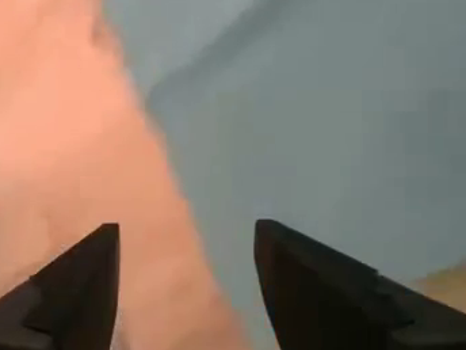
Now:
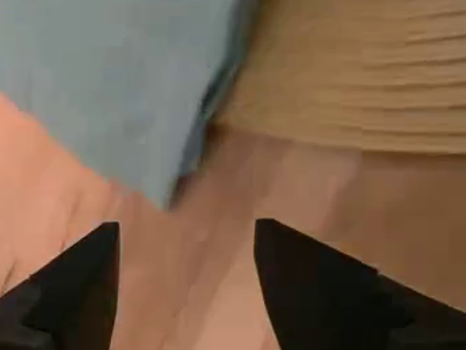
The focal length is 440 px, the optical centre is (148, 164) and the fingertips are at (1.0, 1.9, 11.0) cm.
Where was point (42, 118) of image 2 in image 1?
[191, 206]
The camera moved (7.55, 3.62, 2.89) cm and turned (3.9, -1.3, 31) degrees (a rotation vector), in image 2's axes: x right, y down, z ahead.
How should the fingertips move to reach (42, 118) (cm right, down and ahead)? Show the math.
Same point in image 1: (191, 206)
Lens distortion: small
Corrected for the turn = (191, 206) rotated by (-3.9, 1.3, -31) degrees = (225, 204)
Shift in x = 225 - 42 = 183 px
Pixels from centre = 225 - 148 = 77 px
Depth = (focal length * move right - pixels from centre * move ahead) / shift = (440 * 7.55 - 77 * 2.89) / 183 = (3322 - 222.53) / 183 = 3099.47 / 183 = 16.9 cm
Right of the camera = (x - centre x) * depth / focal length = (42 - 148) * 16.9 / 440 = -4.1 cm
Down from the camera = (y - centre y) * depth / focal length = (118 - 164) * 16.9 / 440 = -1.8 cm
From the fingertips = (right, down, depth) - fingertips = (-4.1, -1.8, 16.9) - (1.0, 1.9, 11.0) = (-5.1, -3.7, 5.9) cm
Between the fingers? no
